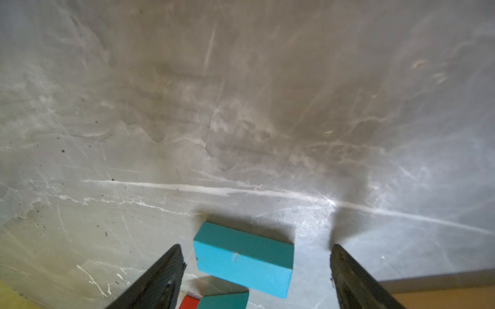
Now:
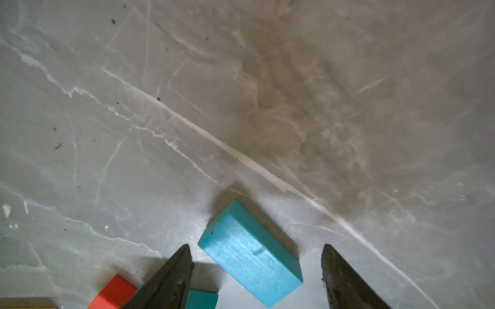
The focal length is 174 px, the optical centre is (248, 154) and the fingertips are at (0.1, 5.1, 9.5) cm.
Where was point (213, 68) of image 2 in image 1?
[114, 137]
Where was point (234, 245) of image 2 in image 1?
[216, 261]
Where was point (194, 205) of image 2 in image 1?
[185, 236]
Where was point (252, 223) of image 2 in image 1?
[222, 235]
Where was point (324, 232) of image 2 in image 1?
[289, 212]
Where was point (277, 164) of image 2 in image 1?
[204, 177]
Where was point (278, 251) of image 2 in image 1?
[254, 249]
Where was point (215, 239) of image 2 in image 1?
[202, 262]
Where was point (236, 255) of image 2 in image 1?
[223, 267]
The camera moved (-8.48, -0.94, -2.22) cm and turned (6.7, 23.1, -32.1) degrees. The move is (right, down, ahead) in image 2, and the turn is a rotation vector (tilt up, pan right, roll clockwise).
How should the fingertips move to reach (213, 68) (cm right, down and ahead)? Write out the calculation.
Same point in image 1: (114, 137)
Lens distortion: small
Corrected for the turn = (114, 137) rotated by (-6.7, -23.1, 32.1) degrees = (4, 26)
Disparity in x = 4 - 213 = -209 px
Pixels from centre = 4 - 248 = -244 px
Depth = (focal length * move right - pixels from centre * move ahead) / disparity = (174 * (-8.48) - (-244) * (-2.22)) / (-209) = (-1475.52 - 541.68) / (-209) = -2017.2 / (-209) = 9.7 cm
Right of the camera ≈ -2.0 cm
Down from the camera ≈ -4.5 cm
Offset = (right, down, depth) - fingertips = (-2.0, -4.5, 9.7) - (0.1, 5.1, 9.5) = (-2.1, -9.6, 0.2) cm
Between the fingers? no
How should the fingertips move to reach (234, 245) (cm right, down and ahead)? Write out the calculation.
Same point in image 1: (216, 261)
Lens distortion: small
Corrected for the turn = (216, 261) rotated by (-6.7, -23.1, 32.1) degrees = (43, 255)
Disparity in x = 43 - 234 = -191 px
Pixels from centre = 43 - 248 = -205 px
Depth = (focal length * move right - pixels from centre * move ahead) / disparity = (174 * (-8.48) - (-205) * (-2.22)) / (-191) = (-1475.52 - 455.1) / (-191) = -1930.62 / (-191) = 10.1 cm
Right of the camera ≈ -0.9 cm
Down from the camera ≈ 5.0 cm
Offset = (right, down, depth) - fingertips = (-0.9, 5.0, 10.1) - (0.1, 5.1, 9.5) = (-1.0, -0.1, 0.6) cm
Between the fingers? maybe
